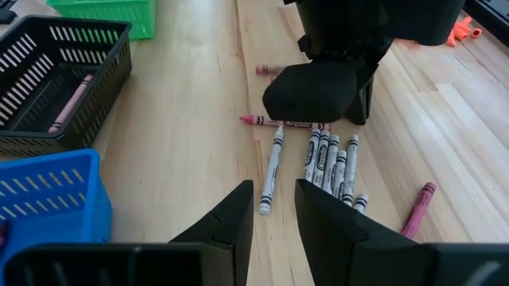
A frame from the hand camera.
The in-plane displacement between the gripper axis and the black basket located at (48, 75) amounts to 9 inches to the left and 1 inch up.
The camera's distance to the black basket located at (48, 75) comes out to 11 inches.
